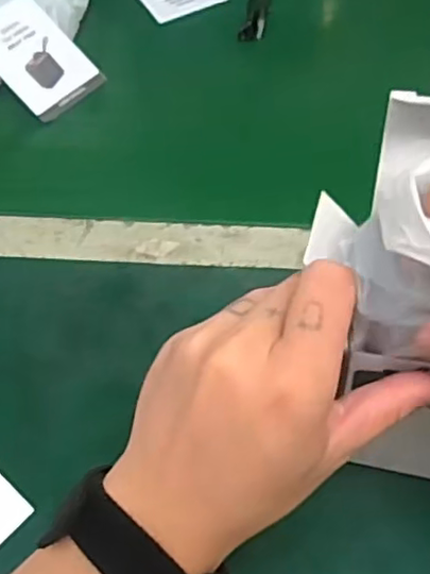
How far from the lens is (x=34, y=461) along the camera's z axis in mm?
365

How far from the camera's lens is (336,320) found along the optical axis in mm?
223

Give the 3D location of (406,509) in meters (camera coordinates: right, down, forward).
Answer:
(0.094, 0.111, 0.328)

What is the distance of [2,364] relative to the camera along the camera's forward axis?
1.327ft

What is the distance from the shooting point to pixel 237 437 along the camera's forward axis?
220mm

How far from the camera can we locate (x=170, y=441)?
0.238 m

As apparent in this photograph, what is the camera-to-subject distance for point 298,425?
22.1cm

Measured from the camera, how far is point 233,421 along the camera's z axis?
0.219 meters

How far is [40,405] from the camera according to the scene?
1.269 ft

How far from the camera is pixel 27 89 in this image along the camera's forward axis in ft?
1.839
